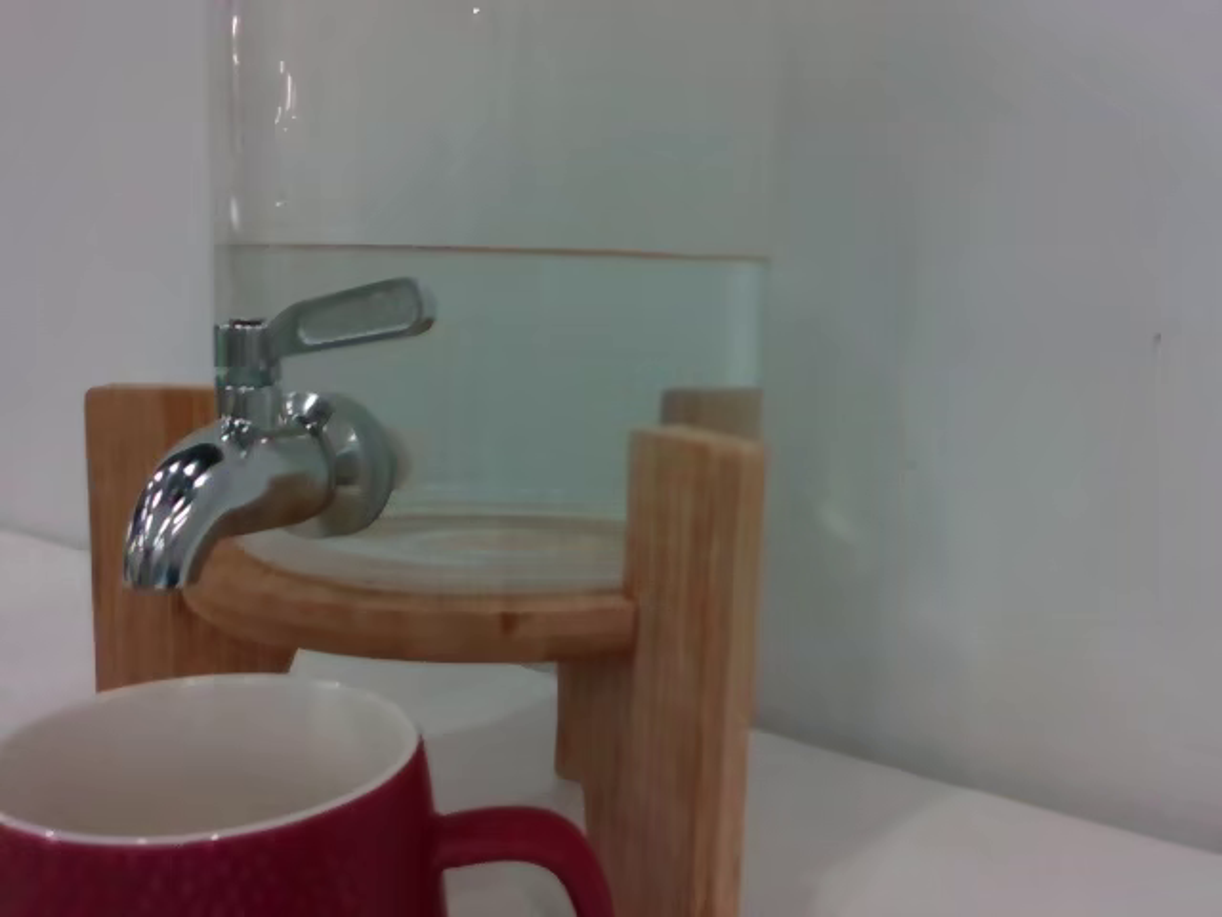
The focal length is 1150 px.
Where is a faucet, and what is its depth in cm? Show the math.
Position in the image: (302, 459)
Edge pixels: (217, 408), (393, 488)
Apparent size = √((393 - 217)² + (488 - 408)²) = 193 px
Physical size ≈ 4.2 cm
Depth = focal length × physical size / apparent size = 1150 × 4.2 / 193 = 25.0 cm
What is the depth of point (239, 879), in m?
0.182
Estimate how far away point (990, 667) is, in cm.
41.2
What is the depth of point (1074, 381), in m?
0.384
